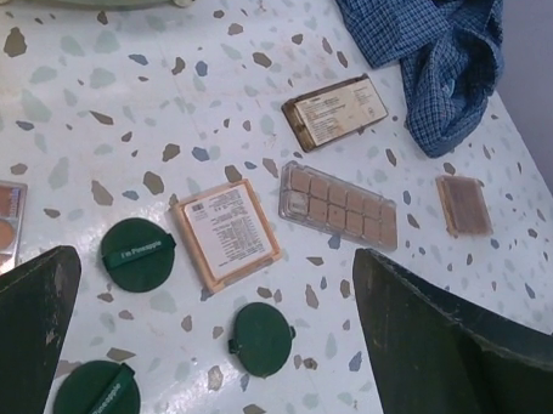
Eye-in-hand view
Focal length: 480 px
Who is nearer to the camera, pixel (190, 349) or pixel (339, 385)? pixel (190, 349)
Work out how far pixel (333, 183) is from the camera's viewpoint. 0.440 metres
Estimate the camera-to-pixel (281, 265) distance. 0.394 metres
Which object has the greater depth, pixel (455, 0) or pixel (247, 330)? pixel (455, 0)
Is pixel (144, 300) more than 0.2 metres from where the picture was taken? yes
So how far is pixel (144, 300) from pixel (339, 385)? 0.177 metres
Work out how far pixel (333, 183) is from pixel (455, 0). 0.367 metres
